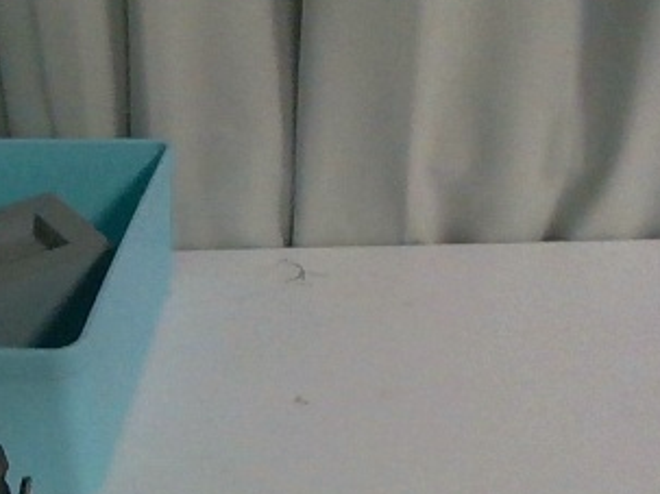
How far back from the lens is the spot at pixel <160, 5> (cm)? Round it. 53 centimetres
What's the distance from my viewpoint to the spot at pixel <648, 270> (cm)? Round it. 63 centimetres
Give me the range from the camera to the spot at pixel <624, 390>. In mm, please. 517 millimetres
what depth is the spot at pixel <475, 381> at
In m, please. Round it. 0.52 metres
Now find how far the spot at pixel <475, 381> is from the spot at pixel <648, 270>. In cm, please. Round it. 19 centimetres
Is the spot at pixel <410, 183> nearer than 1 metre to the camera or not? Yes
